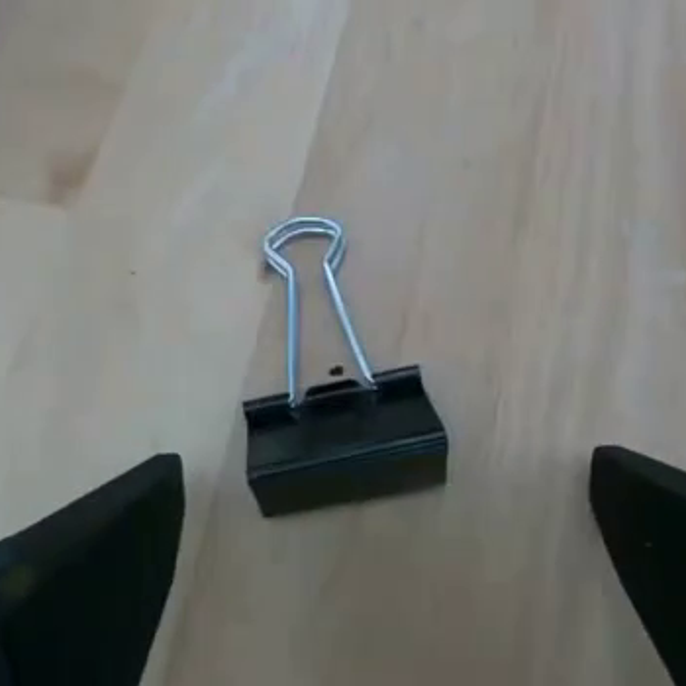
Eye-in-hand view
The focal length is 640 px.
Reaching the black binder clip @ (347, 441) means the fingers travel 0.006 metres left, 0.005 metres up and 0.001 metres forward.
